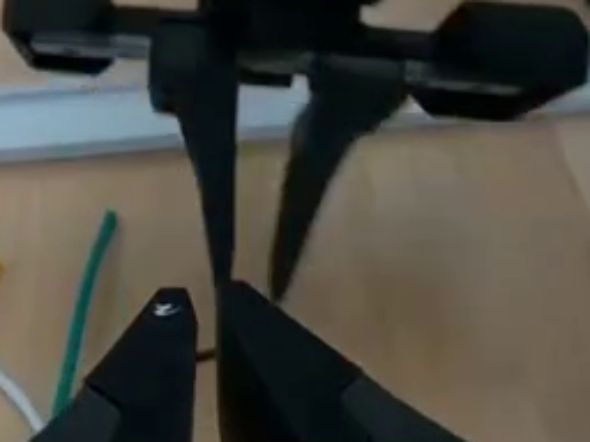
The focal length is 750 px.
which farther the point at (570, 26) vs the point at (12, 157) - The point at (12, 157)
the point at (160, 164) camera range - 0.335 metres
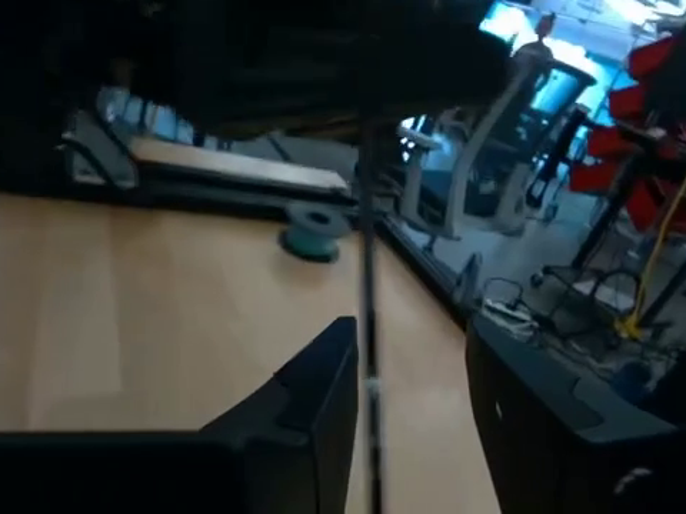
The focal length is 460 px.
which farther the point at (147, 330) vs the point at (410, 286) - The point at (410, 286)
the point at (463, 457) camera range - 0.317 metres
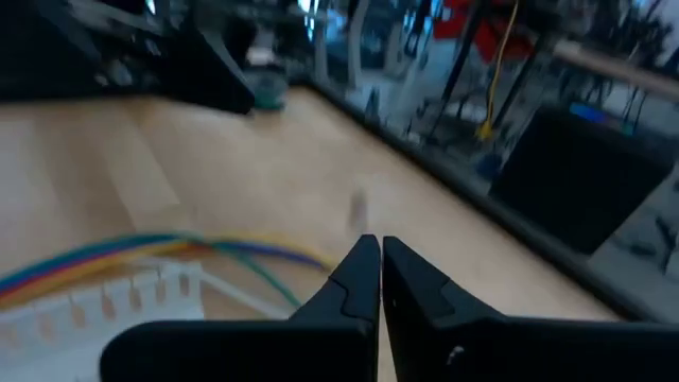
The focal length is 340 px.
which farther the point at (158, 31) vs the point at (441, 118) - The point at (441, 118)
the point at (212, 71) camera range - 0.191 metres
